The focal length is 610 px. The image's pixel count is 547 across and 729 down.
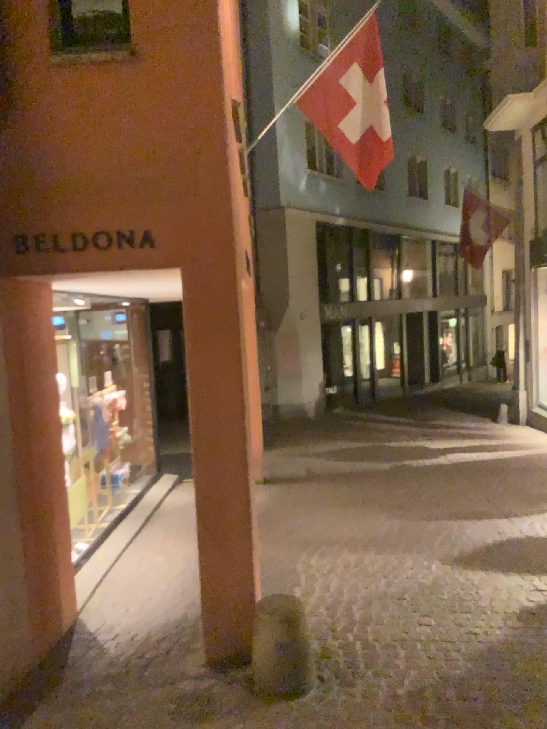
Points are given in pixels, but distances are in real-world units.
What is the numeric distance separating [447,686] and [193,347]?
6.94 feet

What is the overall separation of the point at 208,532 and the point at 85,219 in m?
1.74

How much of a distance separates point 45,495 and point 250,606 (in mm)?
1379

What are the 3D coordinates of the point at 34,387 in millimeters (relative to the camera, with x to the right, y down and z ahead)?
(-1333, 172, 3428)

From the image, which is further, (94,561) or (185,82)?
(94,561)

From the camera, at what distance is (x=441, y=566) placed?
4691 millimetres

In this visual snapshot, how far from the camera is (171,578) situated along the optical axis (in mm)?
4559

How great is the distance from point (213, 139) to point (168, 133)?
229 mm

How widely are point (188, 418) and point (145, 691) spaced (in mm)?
1366

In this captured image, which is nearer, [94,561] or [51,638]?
[51,638]

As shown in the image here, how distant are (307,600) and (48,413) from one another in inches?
83.1

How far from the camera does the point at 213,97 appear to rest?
3.05 metres

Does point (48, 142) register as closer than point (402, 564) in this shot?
Yes

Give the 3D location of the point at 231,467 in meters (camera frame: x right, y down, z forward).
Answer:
(-0.22, 0.58, 3.19)

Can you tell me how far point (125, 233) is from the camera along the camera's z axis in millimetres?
3109

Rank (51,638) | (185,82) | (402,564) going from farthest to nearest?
(402,564) → (51,638) → (185,82)

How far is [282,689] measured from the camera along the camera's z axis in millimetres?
2996

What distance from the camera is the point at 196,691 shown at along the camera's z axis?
304 centimetres

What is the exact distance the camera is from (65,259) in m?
3.12

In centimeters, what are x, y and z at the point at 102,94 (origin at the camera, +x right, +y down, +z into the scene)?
(-85, -131, 305)

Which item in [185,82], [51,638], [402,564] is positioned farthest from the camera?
[402,564]

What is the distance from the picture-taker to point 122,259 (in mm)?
3121

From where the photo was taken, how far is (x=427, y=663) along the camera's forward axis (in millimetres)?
3268
